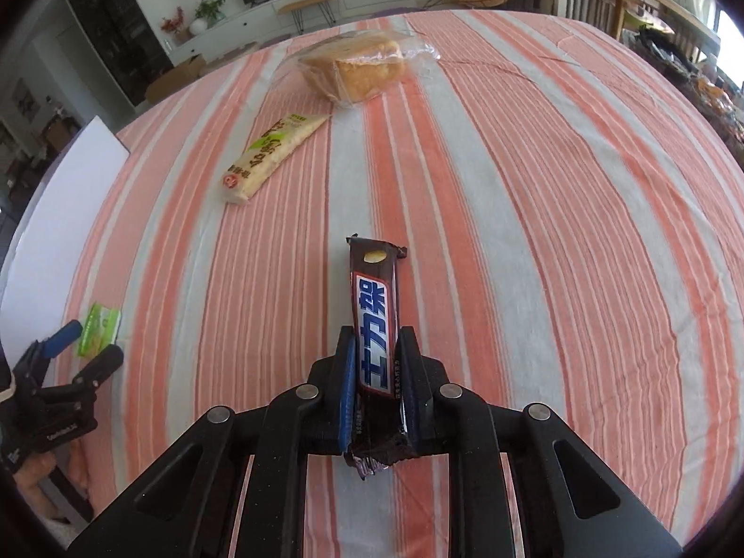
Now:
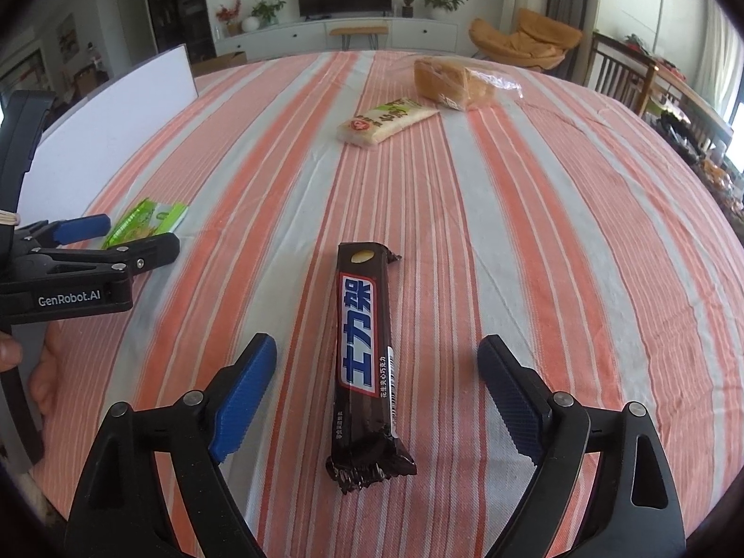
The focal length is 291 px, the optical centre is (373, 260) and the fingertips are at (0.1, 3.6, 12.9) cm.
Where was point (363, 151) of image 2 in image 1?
[240, 210]
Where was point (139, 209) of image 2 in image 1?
[91, 316]
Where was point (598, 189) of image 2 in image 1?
[543, 175]
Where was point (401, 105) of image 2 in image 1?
[278, 131]
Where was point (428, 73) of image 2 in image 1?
[308, 73]
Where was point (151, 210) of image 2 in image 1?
[98, 316]
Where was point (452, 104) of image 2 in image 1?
[341, 103]
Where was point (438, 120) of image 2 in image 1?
[327, 131]
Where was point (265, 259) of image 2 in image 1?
[170, 362]
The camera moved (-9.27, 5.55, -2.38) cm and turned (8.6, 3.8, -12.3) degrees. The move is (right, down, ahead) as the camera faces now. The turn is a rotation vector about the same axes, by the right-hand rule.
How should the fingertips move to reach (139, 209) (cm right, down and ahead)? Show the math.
Match in image 1: (91, 316)
Lens distortion: too large to triangulate
Estimated depth ≈ 16.5 cm
Right of the camera ≈ -17.7 cm
Down from the camera ≈ -3.9 cm
Offset = (right, down, depth) - fingertips = (-17.7, -3.9, 16.5) - (0.1, 3.6, 12.9) = (-17.8, -7.5, 3.6) cm
Between the fingers? no
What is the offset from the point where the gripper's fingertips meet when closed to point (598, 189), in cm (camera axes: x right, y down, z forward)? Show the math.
Match in image 1: (543, 175)
Lens distortion: too large to triangulate
Estimated depth ≈ 19.2 cm
Right of the camera ≈ 19.7 cm
Down from the camera ≈ -6.3 cm
Offset = (right, down, depth) - fingertips = (19.7, -6.3, 19.2) - (0.1, 3.6, 12.9) = (19.6, -9.9, 6.3) cm
Between the fingers? no
